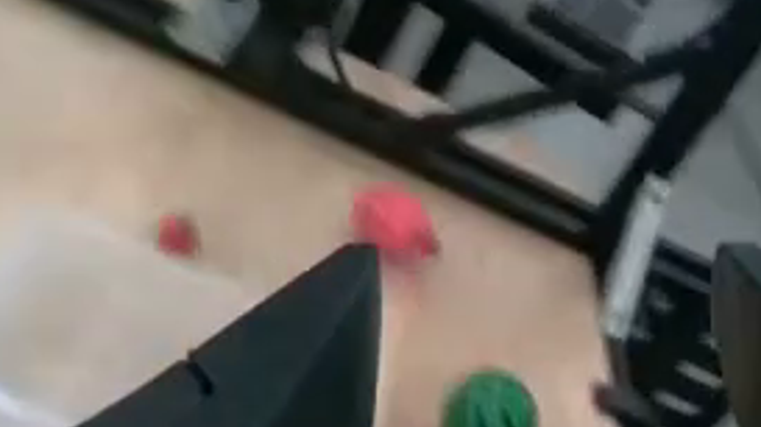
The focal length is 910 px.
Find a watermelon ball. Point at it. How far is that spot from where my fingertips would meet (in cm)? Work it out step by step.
Where the fingertips would meet: pixel (556, 292), depth: about 11.0 cm
Watermelon ball: pixel (494, 414), depth: about 54.1 cm
Forward = object depth - fingertip depth = 54.1 - 11.0 = 43.1 cm
Right of the fingertips: about 0.3 cm
Down from the fingertips: about 14.9 cm
Straight-line distance = sqrt(forward^2 + right^2 + down^2) = sqrt(43.1^2 + 0.3^2 + 14.9^2) = 45.6 cm
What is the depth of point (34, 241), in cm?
53.4
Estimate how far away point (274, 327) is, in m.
0.081
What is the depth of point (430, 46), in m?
1.146
